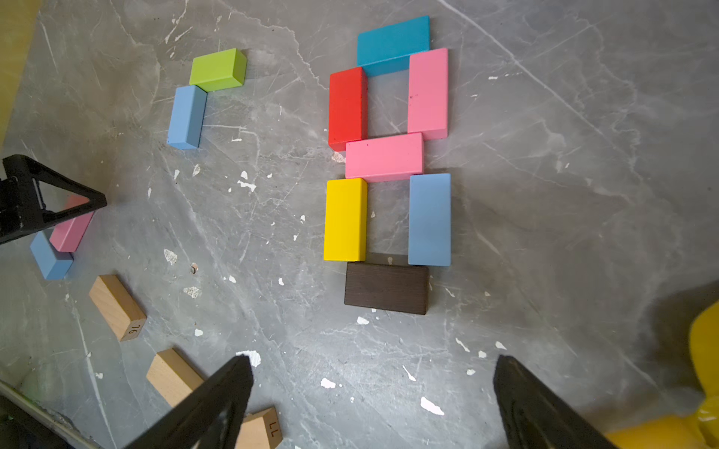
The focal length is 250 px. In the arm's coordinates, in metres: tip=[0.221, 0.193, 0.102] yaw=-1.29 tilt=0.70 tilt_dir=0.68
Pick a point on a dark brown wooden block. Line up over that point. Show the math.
Dark brown wooden block: pixel (387, 288)
Where the gripper would land: (409, 324)
Error right in the picture ≈ -0.013 m
Error up in the picture ≈ 0.024 m
Picture right, in the arm's axes = (cos(yaw), sin(yaw)) = (cos(-1.29), sin(-1.29)) = (0.277, -0.961)
Picture up, in the arm's axes = (-sin(yaw), cos(yaw)) = (0.961, 0.277)
Move = error right · picture right + error up · picture up = -0.013 · (0.277, -0.961) + 0.024 · (0.961, 0.277) = (0.019, 0.019) m
New position = tip + move = (0.221, 0.193) + (0.019, 0.019) = (0.240, 0.212) m
Length of the move = √(0.019² + 0.019²) = 0.027 m
Lined up before moving (within 0.02 m)? 0.027 ≥ 0.02, so no
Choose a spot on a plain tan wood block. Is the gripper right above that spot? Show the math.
Plain tan wood block: pixel (117, 305)
Where the gripper would land: (409, 324)
Error right in the picture ≈ -0.295 m
Error up in the picture ≈ 0.003 m
Picture right, in the arm's axes = (cos(yaw), sin(yaw)) = (cos(-1.29), sin(-1.29)) = (0.277, -0.961)
Picture up, in the arm's axes = (-sin(yaw), cos(yaw)) = (0.961, 0.277)
Move = error right · picture right + error up · picture up = -0.295 · (0.277, -0.961) + 0.003 · (0.961, 0.277) = (-0.079, 0.284) m
New position = tip + move = (0.221, 0.193) + (-0.079, 0.284) = (0.142, 0.477) m
Length of the move = √((-0.079)² + 0.284²) = 0.295 m
Lined up (within 0.02 m)? 0.295 ≥ 0.02, so no
